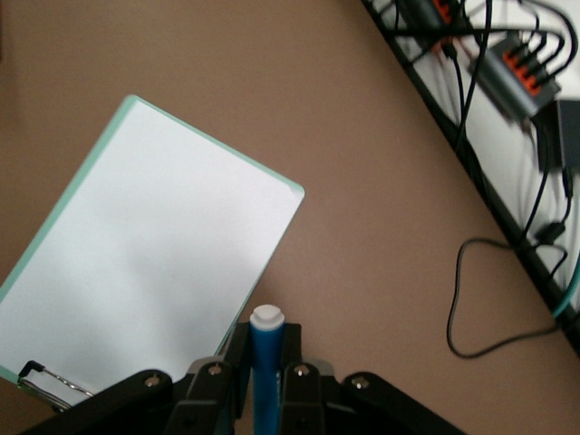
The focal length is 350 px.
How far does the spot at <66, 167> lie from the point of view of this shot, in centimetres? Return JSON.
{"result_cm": 36.8}
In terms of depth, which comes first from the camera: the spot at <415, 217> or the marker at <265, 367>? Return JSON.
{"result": "marker at <265, 367>"}
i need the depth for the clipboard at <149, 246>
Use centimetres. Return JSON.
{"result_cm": 36.3}
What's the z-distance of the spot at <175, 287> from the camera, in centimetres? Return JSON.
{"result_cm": 36.0}
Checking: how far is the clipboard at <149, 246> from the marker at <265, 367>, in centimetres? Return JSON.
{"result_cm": 25.4}
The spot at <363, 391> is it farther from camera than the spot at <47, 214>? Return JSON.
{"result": false}
